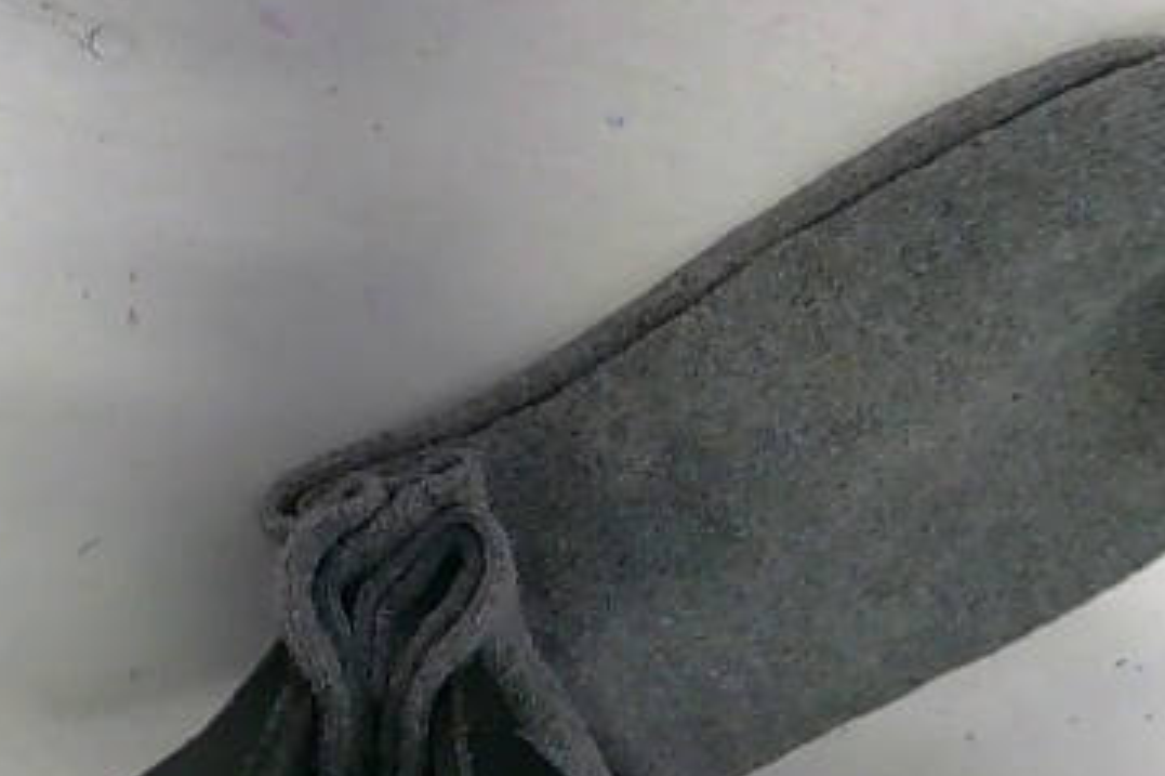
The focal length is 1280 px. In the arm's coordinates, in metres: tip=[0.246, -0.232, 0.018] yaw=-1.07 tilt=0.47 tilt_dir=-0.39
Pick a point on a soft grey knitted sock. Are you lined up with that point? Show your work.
Soft grey knitted sock: at (942, 394)
Where the gripper would land: (386, 665)
Offset right in the picture ≈ 0.078 m
Offset up in the picture ≈ 0.019 m
Picture right, in the arm's axes = (cos(yaw), sin(yaw)) = (cos(-1.07), sin(-1.07)) = (0.480, -0.877)
Picture up, in the arm's axes = (-sin(yaw), cos(yaw)) = (0.877, 0.480)
Move = offset right · picture right + offset up · picture up = 0.078 · (0.480, -0.877) + 0.019 · (0.877, 0.480) = (0.054, -0.059) m
Target = tip + move = (0.246, -0.232) + (0.054, -0.059) = (0.300, -0.291) m
Distance to move = √(0.054² + (-0.059)²) = 0.080 m
Lined up (within 0.02 m)? 0.080 ≥ 0.02, so no
